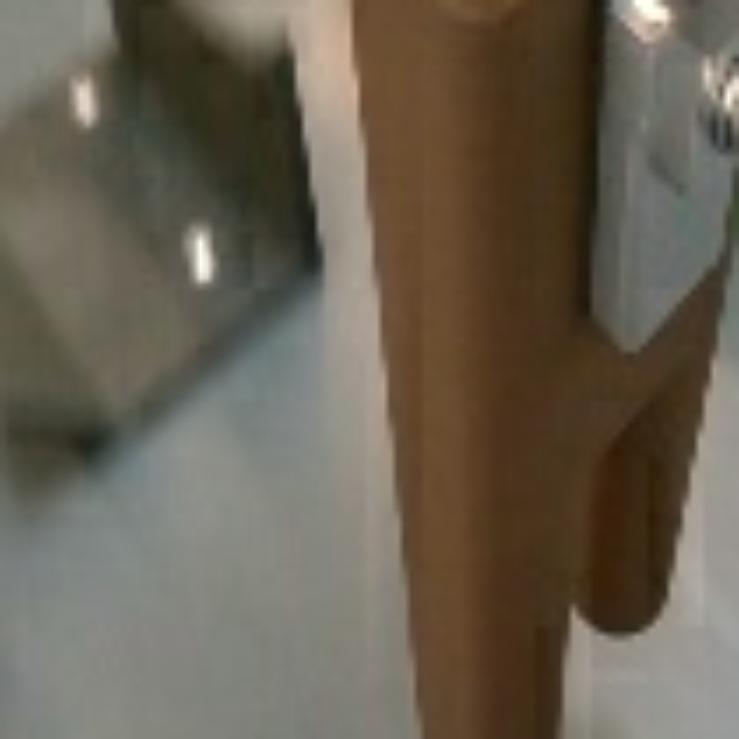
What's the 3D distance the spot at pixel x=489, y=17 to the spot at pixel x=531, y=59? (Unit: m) I'd say 0.007 m.
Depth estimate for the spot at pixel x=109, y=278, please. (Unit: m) The camera is 0.371 m from the spot at pixel x=109, y=278.
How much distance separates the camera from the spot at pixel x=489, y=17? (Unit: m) About 0.107 m from the camera.
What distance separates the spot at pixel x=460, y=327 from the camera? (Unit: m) Its depth is about 0.131 m.
